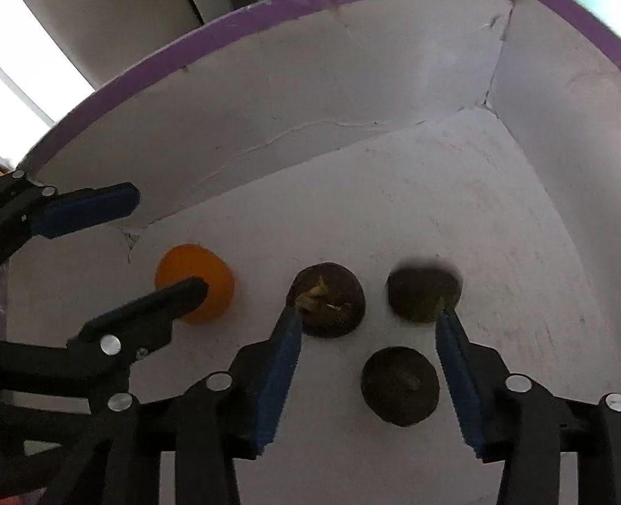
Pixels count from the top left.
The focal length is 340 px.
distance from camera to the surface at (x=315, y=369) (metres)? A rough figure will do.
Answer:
0.19
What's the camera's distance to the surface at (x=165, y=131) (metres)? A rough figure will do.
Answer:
0.18
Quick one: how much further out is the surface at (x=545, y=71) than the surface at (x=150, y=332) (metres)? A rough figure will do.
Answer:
0.03
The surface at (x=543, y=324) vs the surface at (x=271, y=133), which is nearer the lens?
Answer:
surface at (x=543, y=324)
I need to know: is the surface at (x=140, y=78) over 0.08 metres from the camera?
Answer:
Yes.
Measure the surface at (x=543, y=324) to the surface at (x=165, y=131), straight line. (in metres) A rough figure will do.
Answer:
0.24
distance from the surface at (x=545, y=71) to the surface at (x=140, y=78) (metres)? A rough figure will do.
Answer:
0.22
